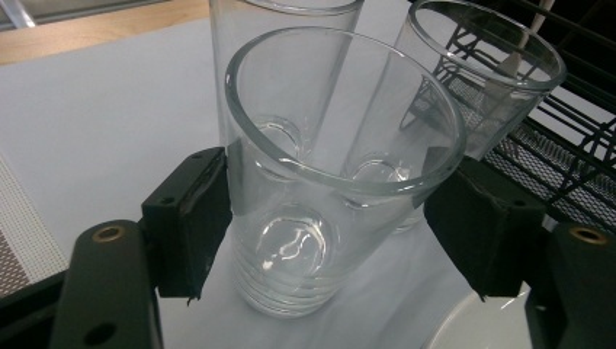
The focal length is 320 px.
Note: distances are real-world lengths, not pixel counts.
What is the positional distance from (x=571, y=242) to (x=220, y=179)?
0.09 m

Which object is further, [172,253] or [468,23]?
[468,23]

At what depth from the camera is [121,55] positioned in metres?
0.24

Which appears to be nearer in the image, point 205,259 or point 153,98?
point 205,259

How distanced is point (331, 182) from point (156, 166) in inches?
6.14

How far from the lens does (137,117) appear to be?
0.20 metres

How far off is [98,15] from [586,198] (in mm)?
421

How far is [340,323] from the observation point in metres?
0.15

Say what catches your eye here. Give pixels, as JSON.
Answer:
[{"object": "clear drinking glass", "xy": [320, 166]}]

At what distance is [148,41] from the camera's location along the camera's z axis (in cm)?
25.7

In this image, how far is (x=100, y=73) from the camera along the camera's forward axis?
22.4 centimetres

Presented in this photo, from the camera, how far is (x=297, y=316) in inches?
5.79

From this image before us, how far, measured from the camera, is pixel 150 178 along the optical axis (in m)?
0.18

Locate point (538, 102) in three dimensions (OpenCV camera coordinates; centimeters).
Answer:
(8.4, -2.6, 11.4)

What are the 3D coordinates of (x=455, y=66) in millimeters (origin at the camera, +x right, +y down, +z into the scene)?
(49, -36, 104)

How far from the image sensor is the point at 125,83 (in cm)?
22.3

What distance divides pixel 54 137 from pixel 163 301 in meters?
0.12

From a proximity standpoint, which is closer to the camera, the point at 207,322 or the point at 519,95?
the point at 519,95
